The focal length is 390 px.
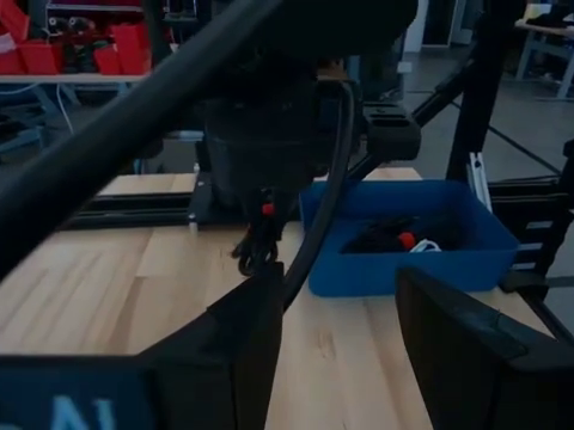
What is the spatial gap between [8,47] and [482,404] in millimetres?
2407

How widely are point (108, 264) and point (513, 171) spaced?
2.68 meters

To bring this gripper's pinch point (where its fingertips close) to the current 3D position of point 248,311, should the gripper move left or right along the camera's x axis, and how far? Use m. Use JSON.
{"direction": "left", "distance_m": 0.024}

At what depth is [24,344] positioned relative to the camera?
37.9 cm

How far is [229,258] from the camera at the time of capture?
48.8 cm

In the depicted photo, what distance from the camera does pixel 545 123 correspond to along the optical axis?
322.4 cm

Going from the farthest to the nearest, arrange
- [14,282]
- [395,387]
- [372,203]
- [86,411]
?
[372,203], [14,282], [395,387], [86,411]

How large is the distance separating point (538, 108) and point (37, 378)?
14.684 ft

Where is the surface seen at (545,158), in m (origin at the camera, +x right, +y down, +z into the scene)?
(1.841, -0.405, 2.627)

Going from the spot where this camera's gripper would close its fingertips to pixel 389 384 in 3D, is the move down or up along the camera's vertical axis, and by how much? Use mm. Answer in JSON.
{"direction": "down", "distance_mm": 132}

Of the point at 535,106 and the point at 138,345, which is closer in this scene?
the point at 138,345

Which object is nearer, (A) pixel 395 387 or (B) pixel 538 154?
(A) pixel 395 387

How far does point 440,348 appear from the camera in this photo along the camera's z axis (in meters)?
0.08

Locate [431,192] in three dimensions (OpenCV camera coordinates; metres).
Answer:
(0.211, -0.032, 0.554)

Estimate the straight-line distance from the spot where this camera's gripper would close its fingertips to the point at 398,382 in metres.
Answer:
0.28

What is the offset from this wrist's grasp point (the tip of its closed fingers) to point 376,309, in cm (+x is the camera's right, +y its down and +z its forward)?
(8.0, 8.3, 30.6)

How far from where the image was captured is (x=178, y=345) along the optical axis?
0.06 metres

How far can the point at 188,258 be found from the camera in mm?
488

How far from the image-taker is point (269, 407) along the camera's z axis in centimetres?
32.3

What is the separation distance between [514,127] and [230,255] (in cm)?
342.1

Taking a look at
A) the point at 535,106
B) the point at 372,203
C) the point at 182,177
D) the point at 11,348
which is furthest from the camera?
the point at 535,106

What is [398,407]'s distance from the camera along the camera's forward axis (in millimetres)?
320

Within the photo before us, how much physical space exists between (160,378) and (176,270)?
0.45 meters

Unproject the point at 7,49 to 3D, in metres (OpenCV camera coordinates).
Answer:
(-1.307, -0.777, 1.891)

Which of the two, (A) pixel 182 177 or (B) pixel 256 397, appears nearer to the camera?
(B) pixel 256 397

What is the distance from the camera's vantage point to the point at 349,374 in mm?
349
